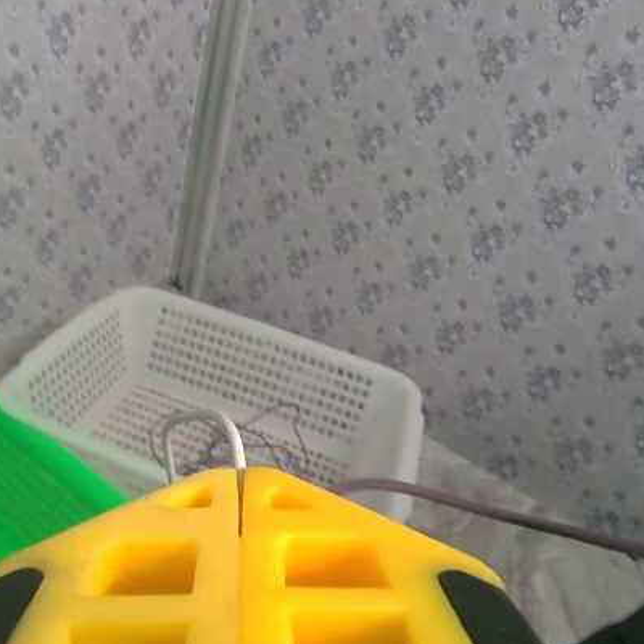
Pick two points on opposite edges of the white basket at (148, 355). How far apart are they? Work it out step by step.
Physical size ~ 34.9 cm
Edges: (29, 352), (407, 480)
Apparent size = sqrt((407 - 29)**2 + (480 - 352)**2) = 399 px
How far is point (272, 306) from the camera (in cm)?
94.5
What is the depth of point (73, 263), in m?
0.84
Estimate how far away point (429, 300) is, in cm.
78.5
